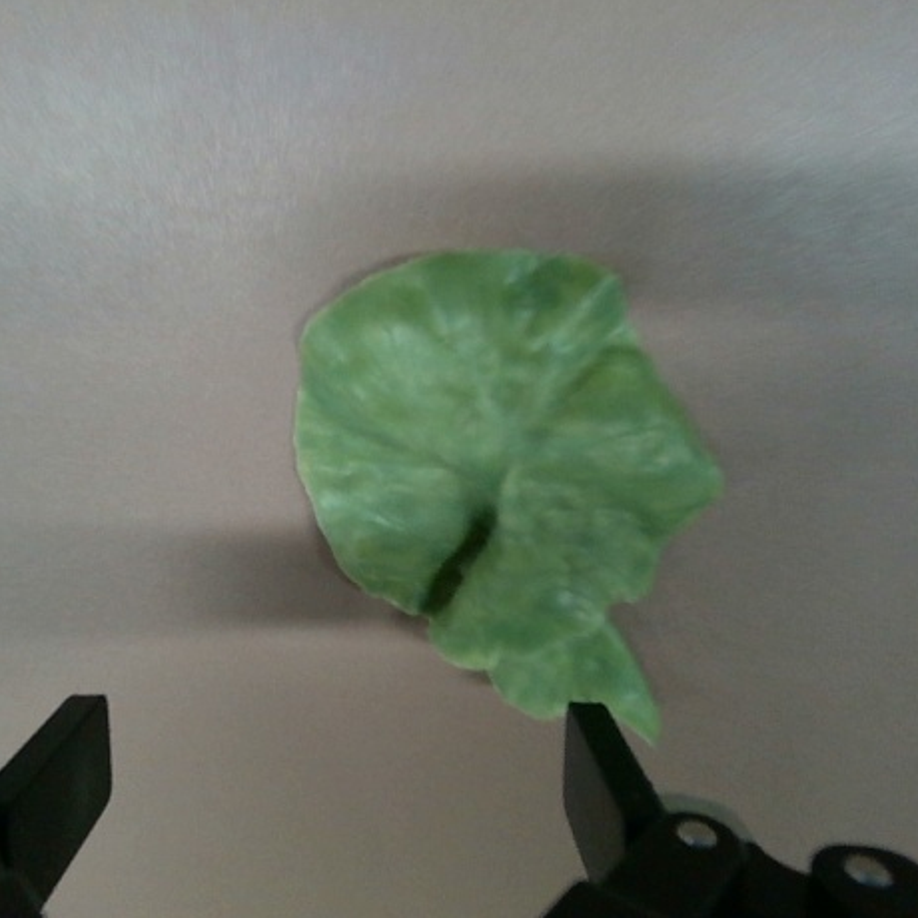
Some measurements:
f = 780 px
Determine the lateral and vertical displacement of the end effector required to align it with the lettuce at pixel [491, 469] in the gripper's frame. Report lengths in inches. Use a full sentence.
To center the lettuce at pixel [491, 469] on the tool axis, the gripper moves 1.5 inches to the right and 2.1 inches up.
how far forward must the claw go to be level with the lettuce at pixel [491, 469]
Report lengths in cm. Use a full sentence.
The approach depth from the fingertips to the lettuce at pixel [491, 469] is about 4.2 centimetres.
